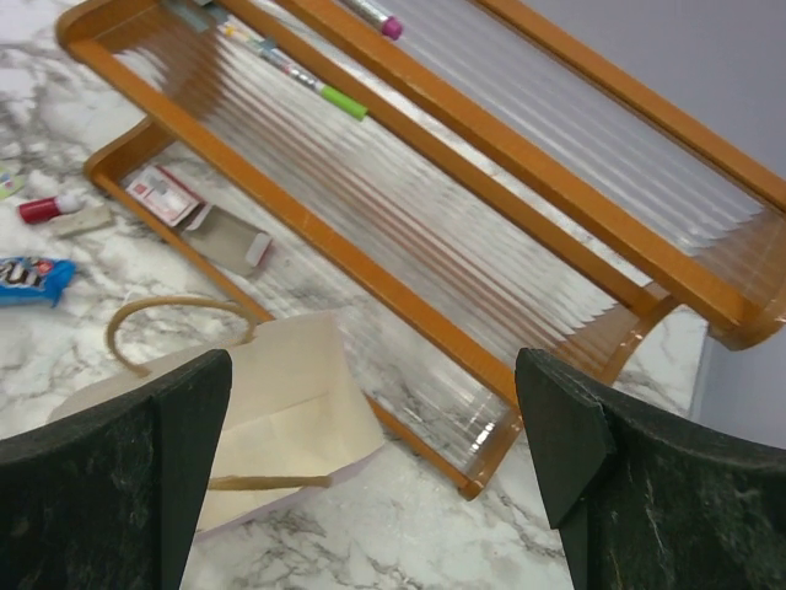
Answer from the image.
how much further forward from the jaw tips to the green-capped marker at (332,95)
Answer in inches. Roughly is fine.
12 in
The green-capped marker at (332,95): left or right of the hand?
Left
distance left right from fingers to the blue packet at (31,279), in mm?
Left by 314 mm
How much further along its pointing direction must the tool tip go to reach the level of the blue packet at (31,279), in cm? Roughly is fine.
21 cm
